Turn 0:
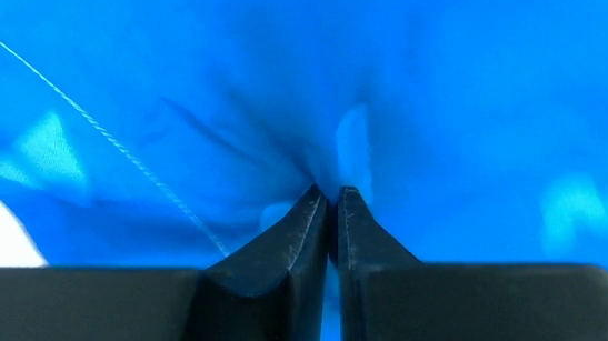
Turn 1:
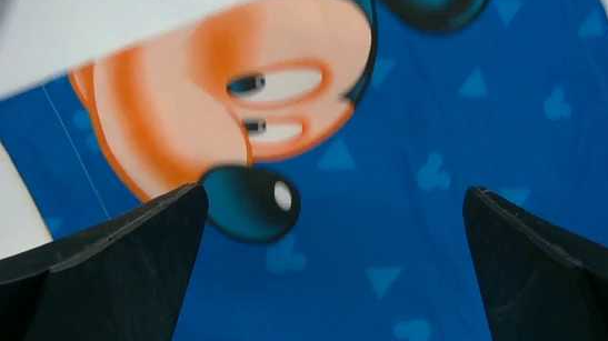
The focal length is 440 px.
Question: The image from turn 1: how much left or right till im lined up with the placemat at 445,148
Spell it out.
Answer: nine centimetres to the right

